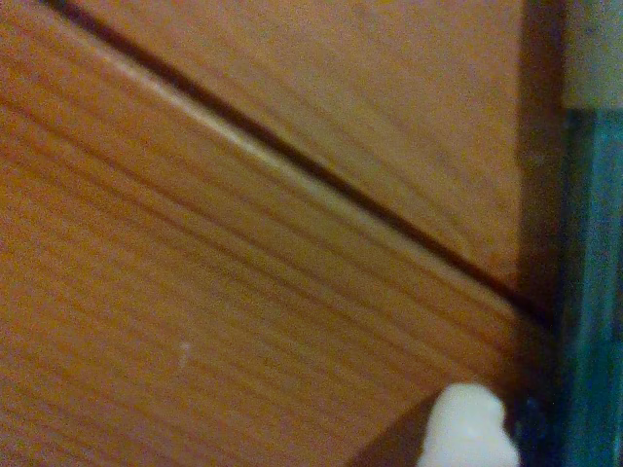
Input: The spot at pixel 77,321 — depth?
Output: 45 millimetres
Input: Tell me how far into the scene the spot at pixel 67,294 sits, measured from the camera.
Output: 44 millimetres
